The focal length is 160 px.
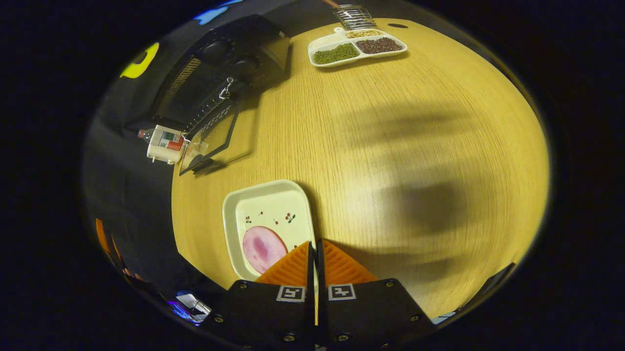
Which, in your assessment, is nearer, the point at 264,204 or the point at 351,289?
the point at 351,289

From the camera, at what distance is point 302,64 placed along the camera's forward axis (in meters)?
0.204

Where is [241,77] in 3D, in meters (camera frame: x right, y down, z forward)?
(-0.117, -0.188, 0.181)

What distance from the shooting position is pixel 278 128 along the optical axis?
0.198 metres

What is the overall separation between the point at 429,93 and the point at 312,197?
0.186 meters

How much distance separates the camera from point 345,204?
14.0 centimetres

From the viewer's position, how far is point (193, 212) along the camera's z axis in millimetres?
300

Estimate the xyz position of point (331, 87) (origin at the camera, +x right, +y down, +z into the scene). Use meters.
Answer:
(0.023, -0.135, 0.168)

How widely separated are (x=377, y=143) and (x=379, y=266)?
13.2 cm

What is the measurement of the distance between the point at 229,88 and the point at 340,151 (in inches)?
8.75

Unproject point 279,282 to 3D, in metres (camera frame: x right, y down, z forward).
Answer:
(-0.022, 0.074, 0.076)

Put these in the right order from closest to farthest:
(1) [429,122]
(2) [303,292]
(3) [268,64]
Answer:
(2) [303,292]
(1) [429,122]
(3) [268,64]

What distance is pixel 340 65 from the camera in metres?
0.158

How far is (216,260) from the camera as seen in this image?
0.766 ft

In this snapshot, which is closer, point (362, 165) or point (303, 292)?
point (303, 292)

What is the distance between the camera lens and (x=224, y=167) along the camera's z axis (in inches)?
9.72

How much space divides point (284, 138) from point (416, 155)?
0.152 meters

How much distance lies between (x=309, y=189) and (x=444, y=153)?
0.140m

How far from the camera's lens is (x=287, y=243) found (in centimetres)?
16.0

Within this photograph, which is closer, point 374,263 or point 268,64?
point 374,263

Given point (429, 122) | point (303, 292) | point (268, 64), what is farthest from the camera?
point (268, 64)

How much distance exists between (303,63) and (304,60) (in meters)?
0.011

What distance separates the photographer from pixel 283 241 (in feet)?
0.534
